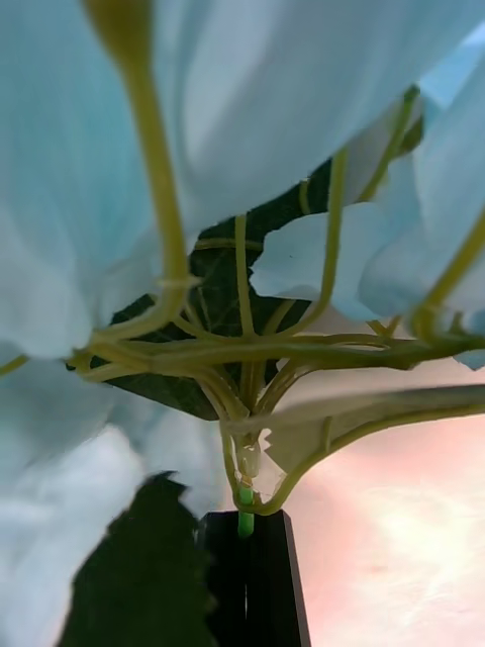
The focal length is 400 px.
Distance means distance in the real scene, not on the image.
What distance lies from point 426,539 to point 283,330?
72 millimetres

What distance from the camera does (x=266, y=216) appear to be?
4.02 inches

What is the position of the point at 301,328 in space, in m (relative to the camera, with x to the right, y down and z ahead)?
(0.017, 0.001, 0.104)

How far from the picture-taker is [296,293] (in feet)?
0.34

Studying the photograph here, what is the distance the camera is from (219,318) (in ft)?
0.36

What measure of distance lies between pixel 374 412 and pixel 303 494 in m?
0.04

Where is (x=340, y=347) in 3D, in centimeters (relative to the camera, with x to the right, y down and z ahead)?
(2.6, 0.6, 10.0)

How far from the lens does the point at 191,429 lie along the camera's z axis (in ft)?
0.39

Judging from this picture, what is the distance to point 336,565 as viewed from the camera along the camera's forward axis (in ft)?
0.39

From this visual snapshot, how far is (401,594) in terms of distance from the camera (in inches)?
4.58

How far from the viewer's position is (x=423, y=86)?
0.277 feet

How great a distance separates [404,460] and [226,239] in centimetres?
7.7

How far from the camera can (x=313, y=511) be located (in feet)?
0.39

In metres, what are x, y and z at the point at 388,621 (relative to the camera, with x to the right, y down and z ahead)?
(0.046, 0.090, 0.119)

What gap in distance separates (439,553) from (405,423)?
0.134ft

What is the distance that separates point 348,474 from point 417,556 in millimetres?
31

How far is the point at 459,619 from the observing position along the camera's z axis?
113 mm

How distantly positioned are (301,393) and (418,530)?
5.2cm
